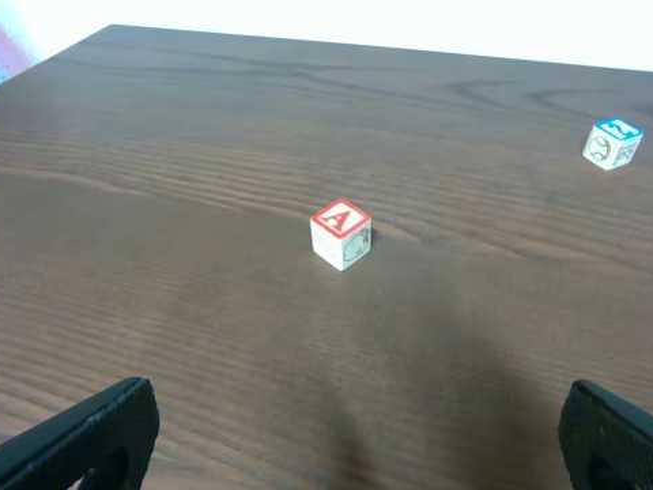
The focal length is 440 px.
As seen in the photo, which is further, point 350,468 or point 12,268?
point 12,268

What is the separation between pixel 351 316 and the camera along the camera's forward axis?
27.2cm

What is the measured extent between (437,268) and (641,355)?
0.420 ft

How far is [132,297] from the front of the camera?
29.4 centimetres

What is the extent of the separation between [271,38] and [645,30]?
0.460 meters

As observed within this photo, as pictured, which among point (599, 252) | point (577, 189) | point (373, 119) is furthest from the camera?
point (373, 119)

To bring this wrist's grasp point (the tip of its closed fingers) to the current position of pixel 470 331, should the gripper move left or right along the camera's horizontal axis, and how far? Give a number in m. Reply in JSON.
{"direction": "right", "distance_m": 0.080}

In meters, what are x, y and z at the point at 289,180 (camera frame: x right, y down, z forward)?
(-0.031, -0.054, 0.374)

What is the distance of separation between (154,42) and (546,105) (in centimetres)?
50.3

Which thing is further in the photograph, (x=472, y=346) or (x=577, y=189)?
(x=577, y=189)

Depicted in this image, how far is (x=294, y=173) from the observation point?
380 mm

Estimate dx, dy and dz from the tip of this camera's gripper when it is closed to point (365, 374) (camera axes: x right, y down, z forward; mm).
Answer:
(16, 38, 149)

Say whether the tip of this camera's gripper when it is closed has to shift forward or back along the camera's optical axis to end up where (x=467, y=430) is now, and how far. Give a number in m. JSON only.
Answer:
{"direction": "forward", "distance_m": 0.123}

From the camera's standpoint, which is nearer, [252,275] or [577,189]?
[252,275]

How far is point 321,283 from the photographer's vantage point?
29.2 cm

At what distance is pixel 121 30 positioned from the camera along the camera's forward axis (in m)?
0.646

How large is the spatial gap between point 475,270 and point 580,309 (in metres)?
0.068

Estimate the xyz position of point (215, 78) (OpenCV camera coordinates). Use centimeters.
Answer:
(-12.8, -19.3, 52.0)

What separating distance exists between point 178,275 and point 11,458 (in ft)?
0.814

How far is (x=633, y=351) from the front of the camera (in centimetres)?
24.1

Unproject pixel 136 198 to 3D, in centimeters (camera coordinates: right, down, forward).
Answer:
(-15.3, -3.8, 36.8)

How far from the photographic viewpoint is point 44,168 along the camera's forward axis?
0.406 meters

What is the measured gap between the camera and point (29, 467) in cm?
6.3

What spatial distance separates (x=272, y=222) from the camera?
337 mm

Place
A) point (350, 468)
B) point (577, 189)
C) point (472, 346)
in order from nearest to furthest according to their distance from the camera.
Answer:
point (350, 468)
point (472, 346)
point (577, 189)

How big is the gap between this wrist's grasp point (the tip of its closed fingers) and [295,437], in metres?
0.143

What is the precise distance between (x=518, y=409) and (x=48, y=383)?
0.257 metres
